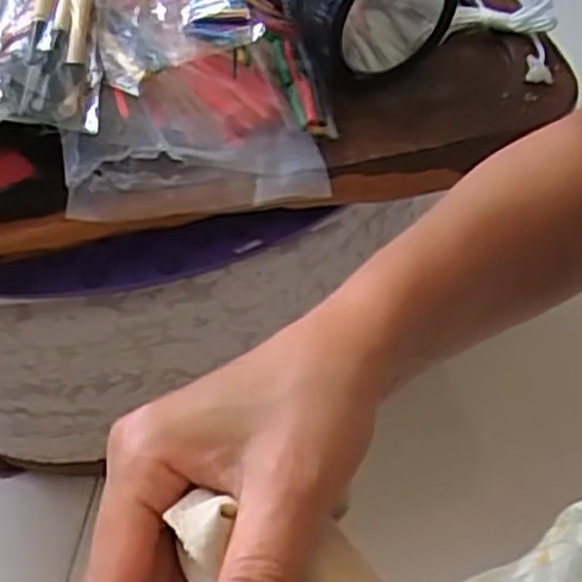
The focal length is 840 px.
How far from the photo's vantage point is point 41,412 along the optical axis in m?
0.675

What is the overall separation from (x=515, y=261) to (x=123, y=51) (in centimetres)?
30.4

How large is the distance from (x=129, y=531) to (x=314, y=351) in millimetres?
76

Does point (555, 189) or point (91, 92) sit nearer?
point (555, 189)

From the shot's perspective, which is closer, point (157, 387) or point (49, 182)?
point (49, 182)

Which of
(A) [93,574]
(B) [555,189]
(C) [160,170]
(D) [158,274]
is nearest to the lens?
(A) [93,574]

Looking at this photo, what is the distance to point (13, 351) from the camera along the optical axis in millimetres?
615

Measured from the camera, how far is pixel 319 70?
0.581 m

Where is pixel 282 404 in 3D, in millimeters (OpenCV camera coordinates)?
(-3, 33, 250)

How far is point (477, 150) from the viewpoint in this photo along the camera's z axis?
58.7 cm

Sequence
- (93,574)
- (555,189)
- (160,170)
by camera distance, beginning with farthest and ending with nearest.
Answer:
(160,170), (555,189), (93,574)

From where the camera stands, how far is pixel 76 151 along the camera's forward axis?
50.0 centimetres

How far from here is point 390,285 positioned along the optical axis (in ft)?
0.960

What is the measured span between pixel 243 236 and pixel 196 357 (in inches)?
5.03

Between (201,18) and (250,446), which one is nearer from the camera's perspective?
(250,446)

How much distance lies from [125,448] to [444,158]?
1.285 ft

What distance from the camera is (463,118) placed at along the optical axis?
1.949 ft

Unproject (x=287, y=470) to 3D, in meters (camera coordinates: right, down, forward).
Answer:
(-0.001, 0.049, 0.235)

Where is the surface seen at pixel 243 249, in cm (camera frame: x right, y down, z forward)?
(-3.3, -2.9, 57.5)

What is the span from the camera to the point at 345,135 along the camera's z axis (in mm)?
572

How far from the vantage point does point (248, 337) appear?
672 millimetres

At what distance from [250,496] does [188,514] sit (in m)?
0.018

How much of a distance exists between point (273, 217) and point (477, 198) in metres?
0.235
